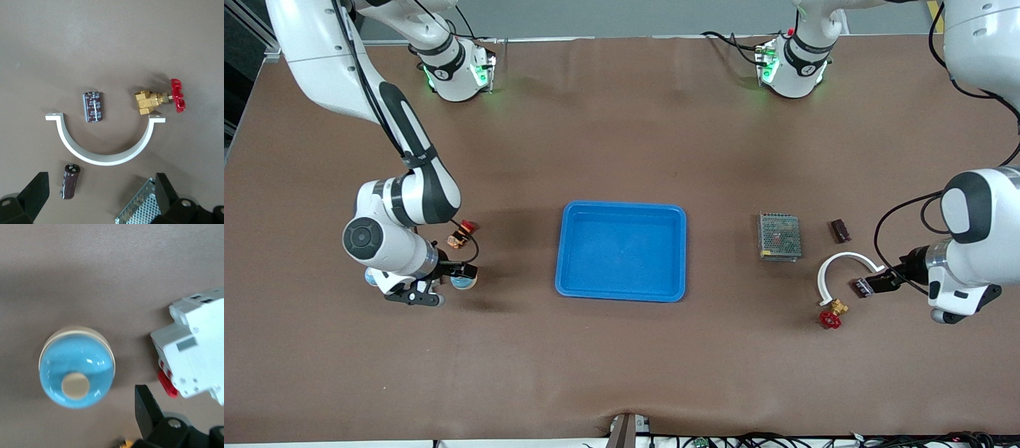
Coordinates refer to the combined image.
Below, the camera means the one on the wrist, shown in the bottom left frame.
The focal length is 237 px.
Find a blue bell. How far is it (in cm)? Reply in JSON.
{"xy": [76, 375], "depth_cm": 16.7}
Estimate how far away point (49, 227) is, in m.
0.187
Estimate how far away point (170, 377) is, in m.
0.174
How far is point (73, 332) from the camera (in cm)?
19.0
